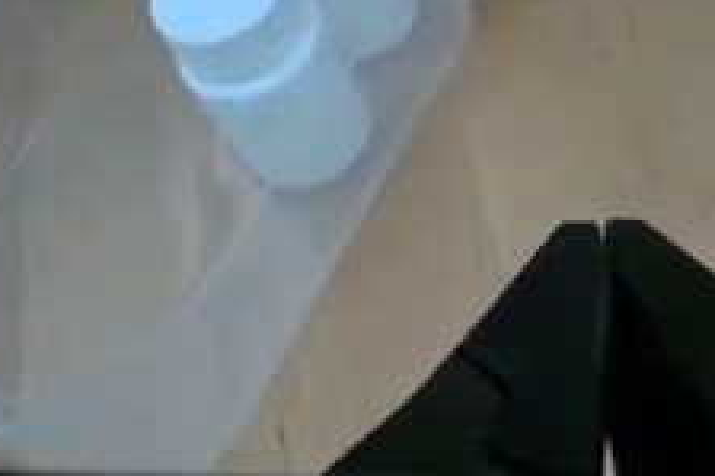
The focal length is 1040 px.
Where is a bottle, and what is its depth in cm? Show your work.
Pixel: (266, 78)
Opposite edges: (195, 97), (322, 30)
Size in the image = √((322 - 195)² + (97 - 30)²) = 144 px
Physical size ≈ 3.6 cm
Depth = focal length · physical size / size in the image = 1040 · 3.6 / 144 = 26.0 cm
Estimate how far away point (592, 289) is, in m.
0.086
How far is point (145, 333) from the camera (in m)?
0.289
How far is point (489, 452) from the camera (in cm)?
6.0
